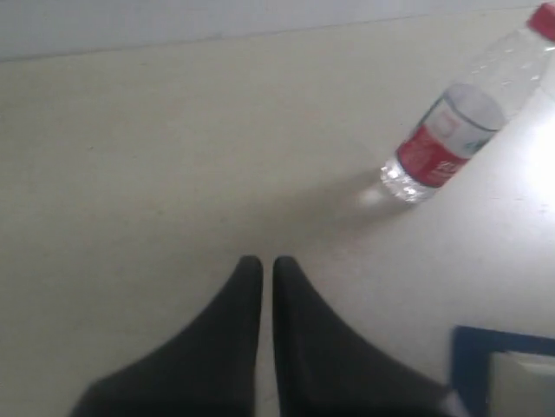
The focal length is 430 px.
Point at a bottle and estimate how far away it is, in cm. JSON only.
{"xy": [479, 103], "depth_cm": 38.5}
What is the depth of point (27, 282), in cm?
30.3
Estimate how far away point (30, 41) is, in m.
0.408
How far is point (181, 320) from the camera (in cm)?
32.3
